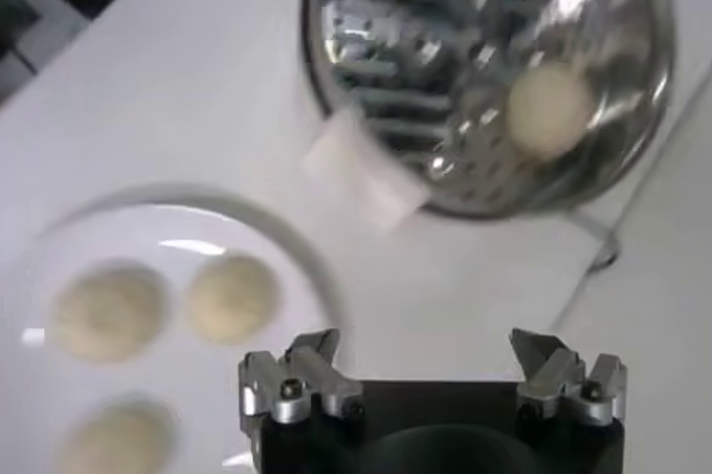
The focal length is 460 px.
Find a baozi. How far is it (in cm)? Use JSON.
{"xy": [553, 108], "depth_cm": 37.2}
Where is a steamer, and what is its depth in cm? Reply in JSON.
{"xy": [400, 100], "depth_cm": 36.8}
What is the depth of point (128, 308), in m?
0.427
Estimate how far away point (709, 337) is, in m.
0.648
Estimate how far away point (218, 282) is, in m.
0.448
